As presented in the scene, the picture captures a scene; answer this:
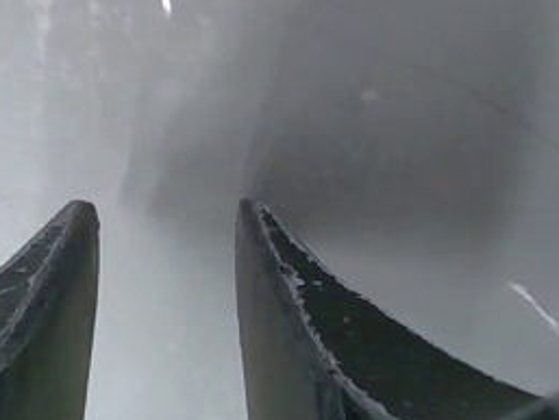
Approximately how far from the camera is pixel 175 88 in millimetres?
148

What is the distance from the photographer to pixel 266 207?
0.148 metres

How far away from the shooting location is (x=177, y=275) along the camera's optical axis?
0.537 ft

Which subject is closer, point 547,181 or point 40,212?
point 547,181

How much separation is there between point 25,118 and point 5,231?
0.027m

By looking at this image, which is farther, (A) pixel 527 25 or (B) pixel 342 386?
(A) pixel 527 25

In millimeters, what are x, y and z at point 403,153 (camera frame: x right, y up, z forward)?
(20, 9, 139)

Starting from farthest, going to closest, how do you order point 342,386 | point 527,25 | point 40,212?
point 40,212 > point 527,25 > point 342,386

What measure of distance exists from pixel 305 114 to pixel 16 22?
2.26 inches

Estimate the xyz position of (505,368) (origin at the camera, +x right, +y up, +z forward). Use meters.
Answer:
(0.037, -0.026, 0.149)

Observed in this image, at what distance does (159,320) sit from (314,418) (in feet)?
0.320

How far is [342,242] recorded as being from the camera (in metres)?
0.149

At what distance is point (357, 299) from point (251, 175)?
0.050 m

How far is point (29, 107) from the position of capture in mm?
159

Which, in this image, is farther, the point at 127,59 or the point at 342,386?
the point at 127,59

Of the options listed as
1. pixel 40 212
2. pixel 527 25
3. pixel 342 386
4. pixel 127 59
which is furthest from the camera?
pixel 40 212

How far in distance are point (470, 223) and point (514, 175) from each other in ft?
0.035

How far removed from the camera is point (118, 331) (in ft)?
0.572

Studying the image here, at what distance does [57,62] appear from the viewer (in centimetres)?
15.3

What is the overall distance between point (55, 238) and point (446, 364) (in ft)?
0.196

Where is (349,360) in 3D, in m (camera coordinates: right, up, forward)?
(0.007, -0.014, 0.087)

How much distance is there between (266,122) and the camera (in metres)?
0.145

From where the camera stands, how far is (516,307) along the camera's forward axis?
144mm
